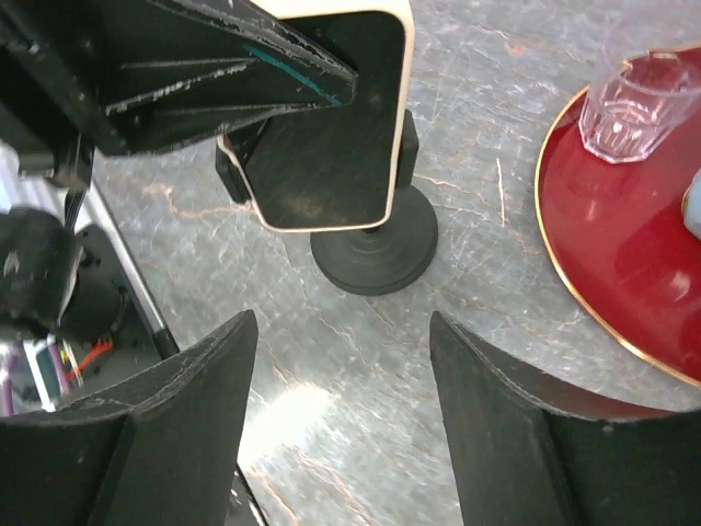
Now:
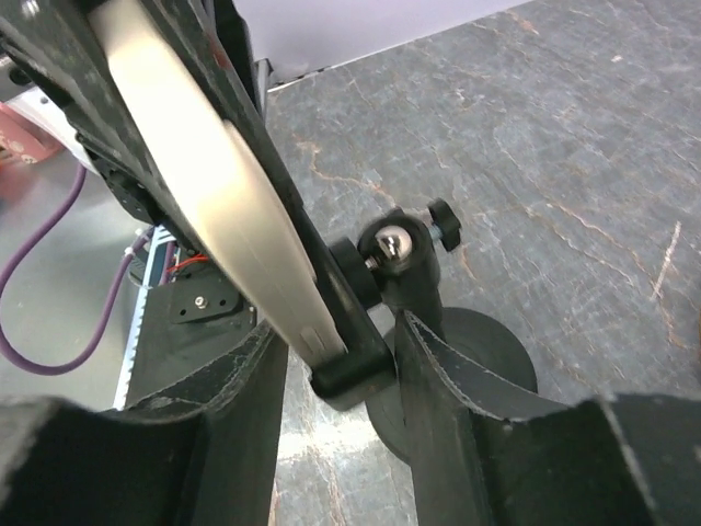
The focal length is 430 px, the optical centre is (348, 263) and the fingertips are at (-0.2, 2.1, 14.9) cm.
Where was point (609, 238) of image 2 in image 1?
[457, 188]
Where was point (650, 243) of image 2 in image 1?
[486, 182]
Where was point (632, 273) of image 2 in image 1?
[483, 210]
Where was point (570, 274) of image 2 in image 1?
[441, 228]
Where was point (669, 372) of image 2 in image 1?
[533, 275]
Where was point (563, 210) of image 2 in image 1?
[415, 176]
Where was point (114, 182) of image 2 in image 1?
out of view
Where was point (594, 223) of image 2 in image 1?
[442, 179]
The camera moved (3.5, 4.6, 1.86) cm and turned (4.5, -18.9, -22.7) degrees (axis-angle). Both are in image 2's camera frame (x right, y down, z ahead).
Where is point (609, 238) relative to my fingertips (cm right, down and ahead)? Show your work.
Match in image 1: (457, 188)
Lens distortion: small
Without the rotation = (457, 188) rotated by (-4.5, 18.9, 22.7) degrees = (642, 298)
Disparity in y = 298 − 238 = 60 px
Pixels from centre = 298 − 263 = 35 px
Depth = (focal length × move down − pixels from centre × move ahead) ÷ disparity = (430 × 4.6 − 35 × 1.86) ÷ 60 = (1978 − 65.1) ÷ 60 = 1912.9 ÷ 60 = 31.9 cm
Right of the camera ≈ 19.6 cm
Down from the camera ≈ -1.9 cm
From the fingertips = (right, down, depth) − fingertips = (19.6, -1.9, 31.9) − (-0.2, 2.1, 14.9) = (19.8, -4.0, 17.0) cm
Between the fingers? no
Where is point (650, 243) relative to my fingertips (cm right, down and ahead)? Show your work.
Match in image 1: (486, 182)
Lens distortion: small
Without the rotation = (486, 182) rotated by (-4.5, 18.9, 22.7) degrees = (682, 305)
Disparity in y = 305 − 243 = 62 px
Pixels from centre = 305 − 263 = 42 px
Depth = (focal length × move down − pixels from centre × move ahead) ÷ disparity = (430 × 4.6 − 42 × 1.86) ÷ 62 = (1978 − 78.12) ÷ 62 = 1899.88 ÷ 62 = 30.6 cm
Right of the camera ≈ 21.8 cm
Down from the camera ≈ -1.4 cm
From the fingertips = (right, down, depth) − fingertips = (21.8, -1.4, 30.6) − (-0.2, 2.1, 14.9) = (22.0, -3.5, 15.7) cm
Between the fingers? no
